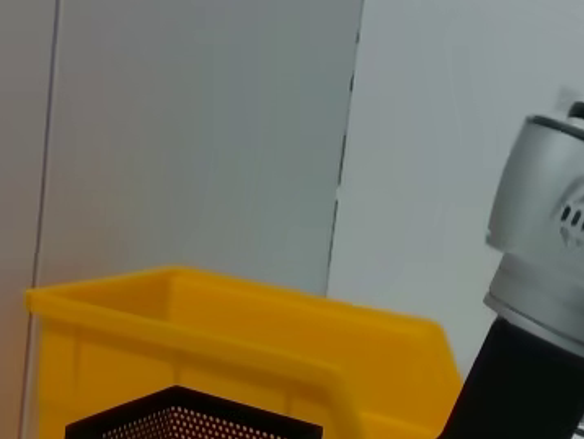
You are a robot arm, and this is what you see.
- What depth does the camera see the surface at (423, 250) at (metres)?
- 0.891 metres
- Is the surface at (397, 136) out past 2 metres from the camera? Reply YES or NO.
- NO
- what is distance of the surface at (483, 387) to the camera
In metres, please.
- 0.334 metres
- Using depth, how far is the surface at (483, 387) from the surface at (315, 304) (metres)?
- 0.255 metres
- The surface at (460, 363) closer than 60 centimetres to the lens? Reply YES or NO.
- NO
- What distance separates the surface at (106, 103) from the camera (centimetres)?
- 59.9 centimetres
